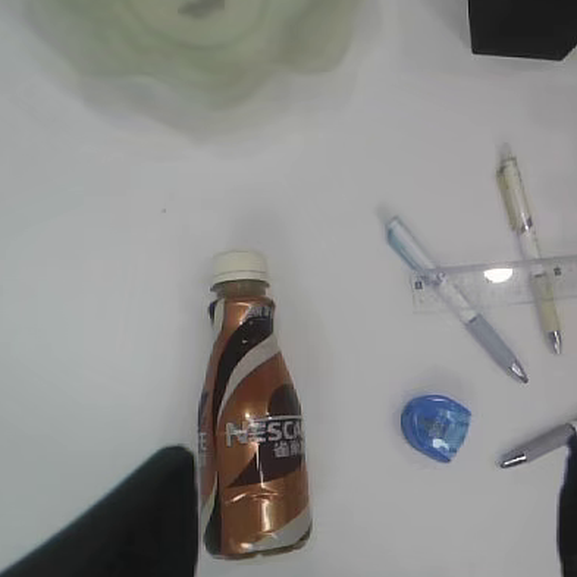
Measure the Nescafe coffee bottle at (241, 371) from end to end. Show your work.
True span ≈ 16.2 cm
Edge pixels: (230, 251), (259, 555)
Apparent span = √((259 − 230)² + (555 − 251)²) = 305 px
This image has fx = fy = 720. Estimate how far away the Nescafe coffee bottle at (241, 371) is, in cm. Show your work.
Depth = focal length × true span ÷ apparent span = 720 × 16.2 ÷ 305 = 38.2 cm
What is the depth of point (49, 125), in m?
0.432
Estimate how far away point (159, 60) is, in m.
0.450
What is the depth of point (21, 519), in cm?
39.2
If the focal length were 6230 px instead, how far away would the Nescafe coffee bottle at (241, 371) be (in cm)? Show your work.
Depth = focal length × true span ÷ apparent span = 6230 × 16.2 ÷ 305 = 330.9 cm
